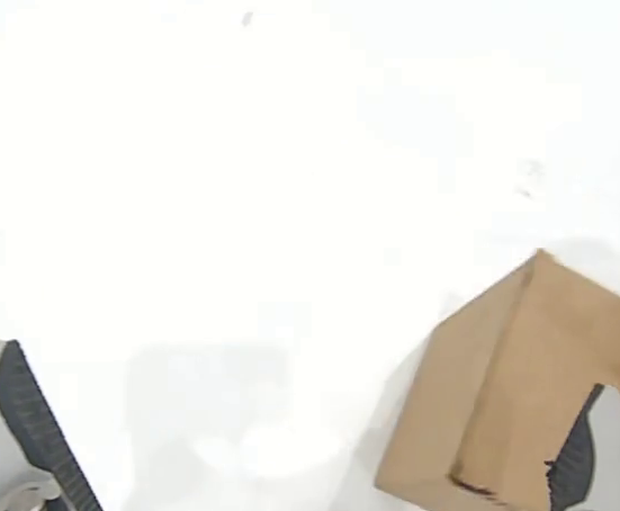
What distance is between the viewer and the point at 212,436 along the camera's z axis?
21.4cm

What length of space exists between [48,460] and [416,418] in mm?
153

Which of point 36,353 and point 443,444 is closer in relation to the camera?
point 443,444

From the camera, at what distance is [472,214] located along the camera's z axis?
0.279m

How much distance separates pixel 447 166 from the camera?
288mm

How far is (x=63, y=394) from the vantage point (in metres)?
0.211

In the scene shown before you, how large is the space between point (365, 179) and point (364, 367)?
3.71 inches

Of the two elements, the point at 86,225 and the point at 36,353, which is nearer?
the point at 36,353

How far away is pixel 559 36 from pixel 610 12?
4.6 cm

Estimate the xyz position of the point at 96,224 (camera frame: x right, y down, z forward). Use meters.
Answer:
(-0.094, -0.014, 0.244)

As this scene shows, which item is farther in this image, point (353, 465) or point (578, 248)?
point (578, 248)

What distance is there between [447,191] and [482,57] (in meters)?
0.089

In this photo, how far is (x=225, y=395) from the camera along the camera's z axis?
222 mm

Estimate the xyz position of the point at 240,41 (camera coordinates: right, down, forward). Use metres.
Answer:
(-0.035, -0.107, 0.297)

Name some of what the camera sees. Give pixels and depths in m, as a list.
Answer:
- carton (475,394): 0.158 m

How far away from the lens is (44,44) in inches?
10.90

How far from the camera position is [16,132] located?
256 mm

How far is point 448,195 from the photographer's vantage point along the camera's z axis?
0.921ft
